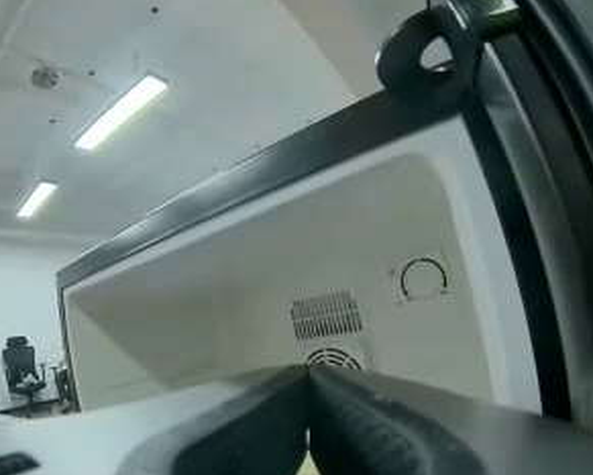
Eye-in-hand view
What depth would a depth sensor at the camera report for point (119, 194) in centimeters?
510 centimetres
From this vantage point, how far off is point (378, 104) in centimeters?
10 centimetres
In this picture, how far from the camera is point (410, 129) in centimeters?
10 centimetres
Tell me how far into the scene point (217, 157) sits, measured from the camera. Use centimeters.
489 centimetres
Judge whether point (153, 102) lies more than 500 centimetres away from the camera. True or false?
false
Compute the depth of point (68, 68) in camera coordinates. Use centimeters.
241 centimetres
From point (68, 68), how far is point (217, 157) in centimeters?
268 centimetres
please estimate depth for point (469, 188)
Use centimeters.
9 centimetres
